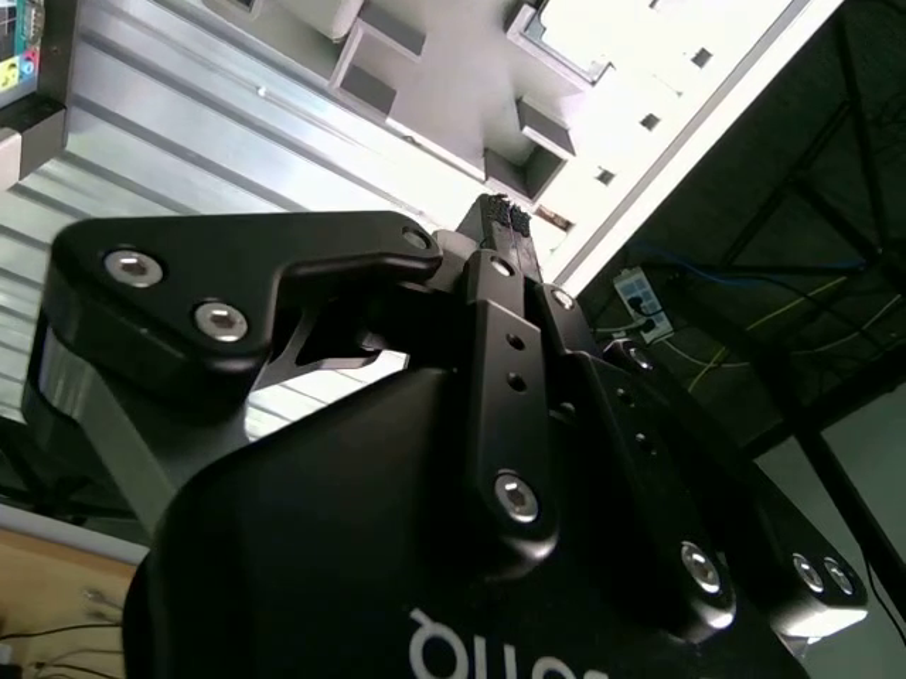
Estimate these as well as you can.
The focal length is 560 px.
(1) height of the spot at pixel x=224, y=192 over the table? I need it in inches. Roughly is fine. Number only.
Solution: 0
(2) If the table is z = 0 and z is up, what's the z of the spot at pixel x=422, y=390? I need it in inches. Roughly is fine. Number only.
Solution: 10
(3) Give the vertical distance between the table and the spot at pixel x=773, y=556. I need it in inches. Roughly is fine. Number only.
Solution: 11
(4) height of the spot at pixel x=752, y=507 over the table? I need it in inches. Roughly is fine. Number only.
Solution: 11
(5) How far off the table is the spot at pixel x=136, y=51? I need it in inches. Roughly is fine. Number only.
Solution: 0
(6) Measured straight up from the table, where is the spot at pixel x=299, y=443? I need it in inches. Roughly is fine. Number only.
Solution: 11
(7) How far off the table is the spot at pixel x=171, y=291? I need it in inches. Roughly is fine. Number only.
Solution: 11
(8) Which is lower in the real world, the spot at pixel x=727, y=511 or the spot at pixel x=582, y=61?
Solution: spot at pixel x=582, y=61
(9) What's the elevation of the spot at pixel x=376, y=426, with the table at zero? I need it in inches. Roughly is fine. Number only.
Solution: 11
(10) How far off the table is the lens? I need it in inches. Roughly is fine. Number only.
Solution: 13
